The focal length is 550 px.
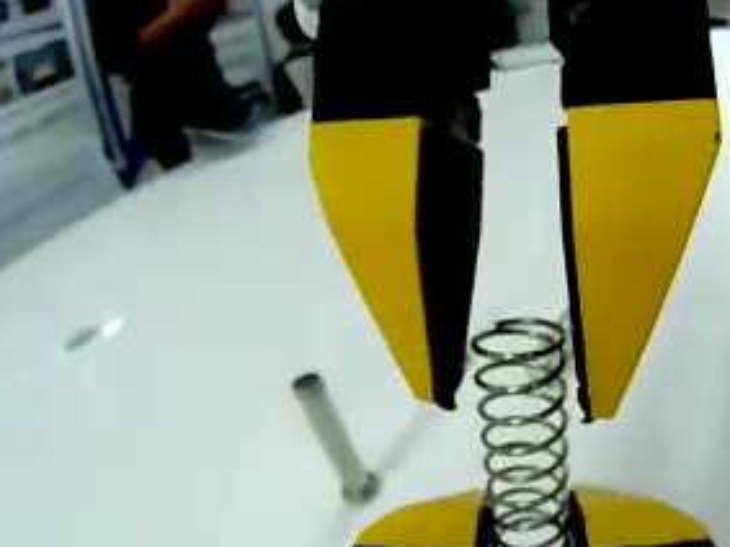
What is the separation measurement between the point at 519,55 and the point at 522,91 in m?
0.628

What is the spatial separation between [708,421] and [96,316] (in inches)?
19.47

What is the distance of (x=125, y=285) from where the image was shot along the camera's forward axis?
1.750ft

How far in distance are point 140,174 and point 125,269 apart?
5.973ft

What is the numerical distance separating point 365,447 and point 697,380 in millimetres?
146

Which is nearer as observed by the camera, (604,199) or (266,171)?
(604,199)

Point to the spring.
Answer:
(519, 468)

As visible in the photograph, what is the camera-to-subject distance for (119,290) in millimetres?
525

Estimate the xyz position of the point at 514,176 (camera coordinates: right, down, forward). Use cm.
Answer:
(13.6, -8.9, 48.4)

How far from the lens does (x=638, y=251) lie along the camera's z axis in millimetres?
63

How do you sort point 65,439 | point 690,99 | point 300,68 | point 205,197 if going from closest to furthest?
1. point 690,99
2. point 65,439
3. point 205,197
4. point 300,68

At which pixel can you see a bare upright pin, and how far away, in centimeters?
(328, 434), 19.1 centimeters

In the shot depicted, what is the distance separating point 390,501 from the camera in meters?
0.200

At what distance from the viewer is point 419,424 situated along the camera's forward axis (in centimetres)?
23.6

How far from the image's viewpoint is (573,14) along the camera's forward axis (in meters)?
0.063

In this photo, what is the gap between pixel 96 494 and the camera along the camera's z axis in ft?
0.825

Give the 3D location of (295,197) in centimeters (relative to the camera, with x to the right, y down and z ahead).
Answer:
(-8.2, -8.5, 62.8)

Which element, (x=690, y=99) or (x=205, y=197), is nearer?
(x=690, y=99)

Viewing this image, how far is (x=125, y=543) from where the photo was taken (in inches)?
8.49
